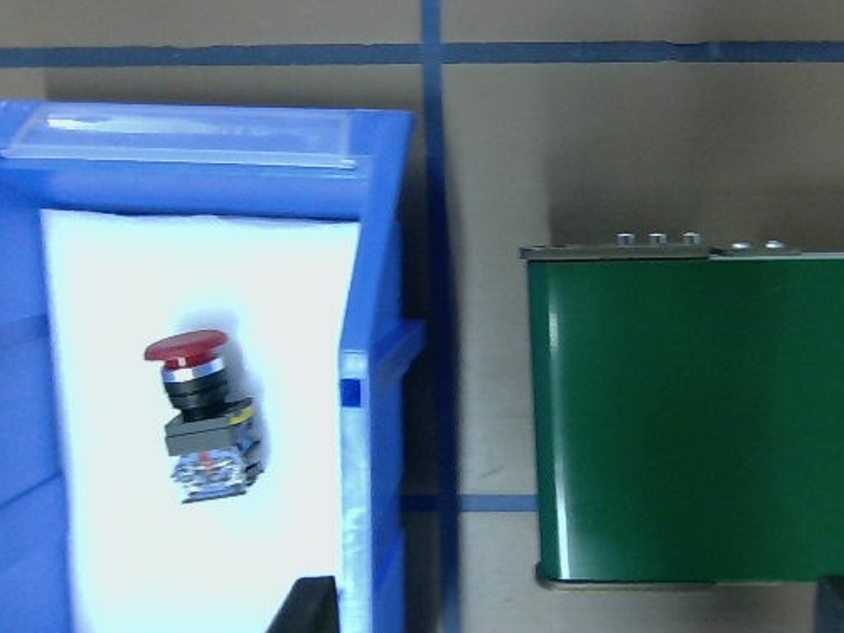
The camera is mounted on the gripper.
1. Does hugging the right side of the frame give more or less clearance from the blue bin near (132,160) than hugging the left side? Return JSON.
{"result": "more"}
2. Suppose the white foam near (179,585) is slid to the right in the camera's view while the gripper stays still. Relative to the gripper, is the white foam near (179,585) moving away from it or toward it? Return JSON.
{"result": "toward it"}
